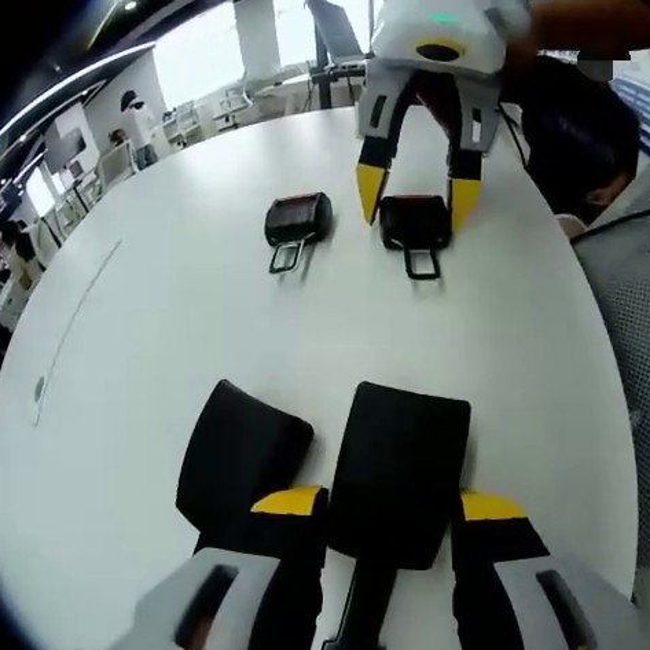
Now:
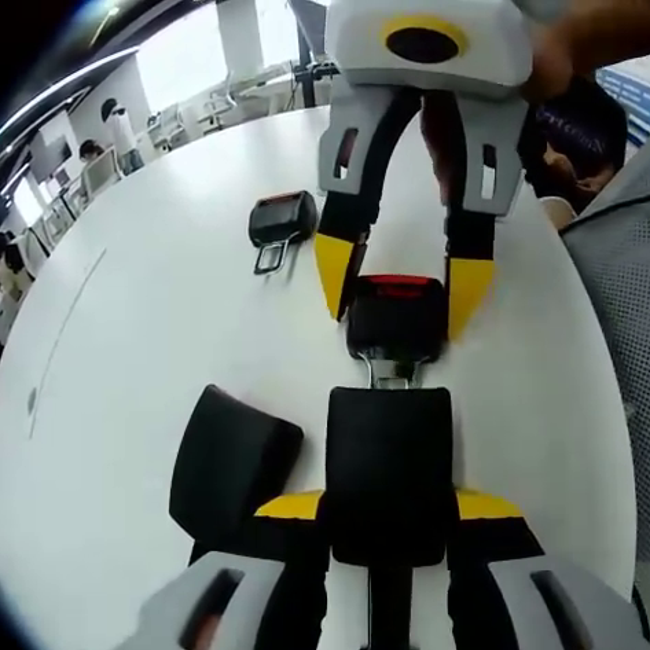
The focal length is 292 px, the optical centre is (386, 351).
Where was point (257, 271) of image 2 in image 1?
[272, 270]
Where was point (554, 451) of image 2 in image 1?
[560, 456]
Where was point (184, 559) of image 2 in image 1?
[188, 553]
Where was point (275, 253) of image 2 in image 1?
[290, 253]
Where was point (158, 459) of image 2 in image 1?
[167, 451]
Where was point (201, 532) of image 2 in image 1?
[206, 526]
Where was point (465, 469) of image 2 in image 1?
[474, 473]
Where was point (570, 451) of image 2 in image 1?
[576, 456]
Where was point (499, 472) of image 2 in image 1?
[506, 474]
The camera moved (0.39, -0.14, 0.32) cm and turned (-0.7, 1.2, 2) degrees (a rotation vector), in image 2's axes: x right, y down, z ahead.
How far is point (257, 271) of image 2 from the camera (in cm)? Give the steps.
Same point in image 1: (272, 270)
Lens distortion: too large to triangulate
Depth by eye ≈ 18.9 cm
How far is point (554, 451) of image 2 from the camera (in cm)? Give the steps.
Same point in image 1: (560, 456)
Lens distortion: too large to triangulate
Depth by eye ≈ 13.2 cm
